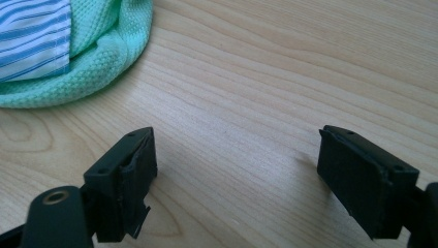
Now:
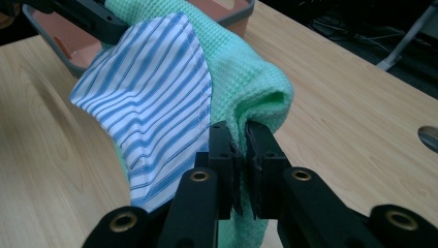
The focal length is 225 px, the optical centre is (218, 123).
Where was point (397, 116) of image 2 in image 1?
out of view
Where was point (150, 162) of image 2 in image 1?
out of view
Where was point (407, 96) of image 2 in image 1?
out of view
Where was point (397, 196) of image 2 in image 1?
out of view
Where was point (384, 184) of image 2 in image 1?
out of view
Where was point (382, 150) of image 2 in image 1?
out of view
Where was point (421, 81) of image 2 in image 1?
out of view
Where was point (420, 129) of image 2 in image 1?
out of view
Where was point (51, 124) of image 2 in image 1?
out of view
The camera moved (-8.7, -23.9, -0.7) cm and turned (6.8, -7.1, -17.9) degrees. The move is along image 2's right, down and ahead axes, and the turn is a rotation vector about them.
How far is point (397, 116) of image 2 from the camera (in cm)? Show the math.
Same point in image 1: out of view, so can't triangulate
Depth by eye ≈ 32.9 cm
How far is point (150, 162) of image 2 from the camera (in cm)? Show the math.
Same point in image 1: out of view, so can't triangulate
Depth by eye ≈ 12.9 cm
